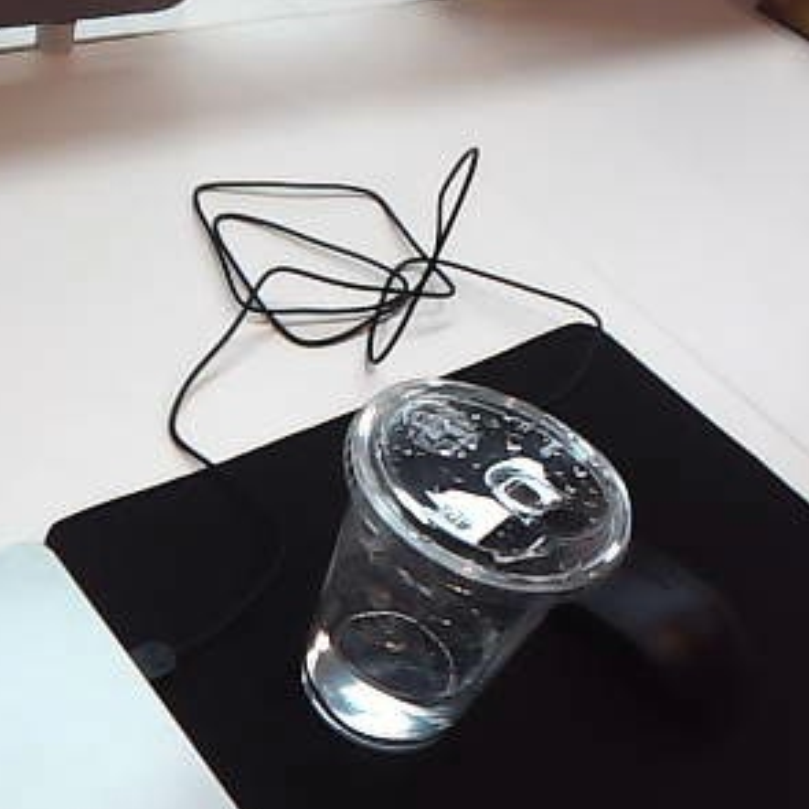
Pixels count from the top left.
Does the width of the cup at (x=486, y=514) exceed 5 cm? (yes/no)

Yes

Roughly how long would you say the cup at (x=486, y=514) is?

13.1 cm

